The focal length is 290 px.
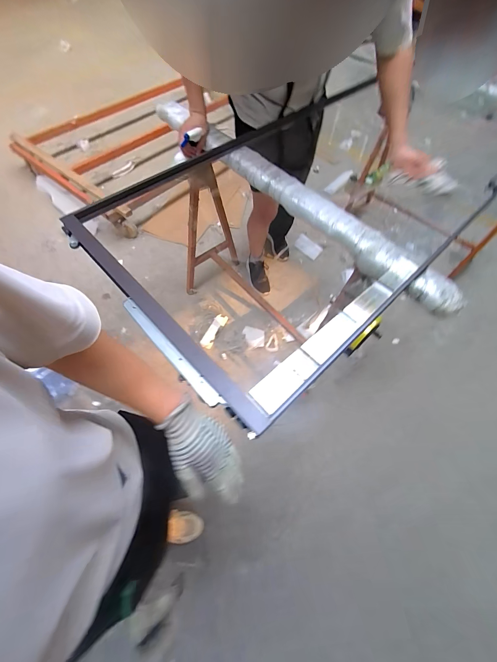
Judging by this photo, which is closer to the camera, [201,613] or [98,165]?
[201,613]

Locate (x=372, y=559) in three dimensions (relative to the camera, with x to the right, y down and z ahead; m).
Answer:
(0.475, 0.877, 1.098)

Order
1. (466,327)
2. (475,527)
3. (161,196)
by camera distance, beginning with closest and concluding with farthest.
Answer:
(475,527) < (466,327) < (161,196)

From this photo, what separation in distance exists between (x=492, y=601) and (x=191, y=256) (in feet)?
6.212

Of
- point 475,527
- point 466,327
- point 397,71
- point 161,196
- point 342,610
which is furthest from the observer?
point 161,196

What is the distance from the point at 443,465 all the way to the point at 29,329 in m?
1.532

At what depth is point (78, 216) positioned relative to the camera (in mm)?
732

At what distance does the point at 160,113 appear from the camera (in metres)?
1.065

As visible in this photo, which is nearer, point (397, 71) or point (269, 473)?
point (397, 71)

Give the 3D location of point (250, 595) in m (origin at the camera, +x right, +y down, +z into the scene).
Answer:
(0.008, 1.011, 1.096)

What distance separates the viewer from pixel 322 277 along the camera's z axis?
1.929 meters

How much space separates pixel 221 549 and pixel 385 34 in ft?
5.636

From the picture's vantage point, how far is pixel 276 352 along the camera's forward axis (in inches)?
60.11

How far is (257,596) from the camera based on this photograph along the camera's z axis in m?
1.090

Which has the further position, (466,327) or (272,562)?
(466,327)

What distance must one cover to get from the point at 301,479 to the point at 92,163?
2.477 m

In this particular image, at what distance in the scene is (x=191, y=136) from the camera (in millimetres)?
945

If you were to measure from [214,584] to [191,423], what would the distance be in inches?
43.96

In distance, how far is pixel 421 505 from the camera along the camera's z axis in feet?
3.860

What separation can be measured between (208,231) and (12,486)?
6.529 ft

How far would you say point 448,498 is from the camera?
3.887 feet

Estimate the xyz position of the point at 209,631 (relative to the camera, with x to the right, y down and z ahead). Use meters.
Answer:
(-0.139, 1.080, 1.030)

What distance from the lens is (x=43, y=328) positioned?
0.254 meters
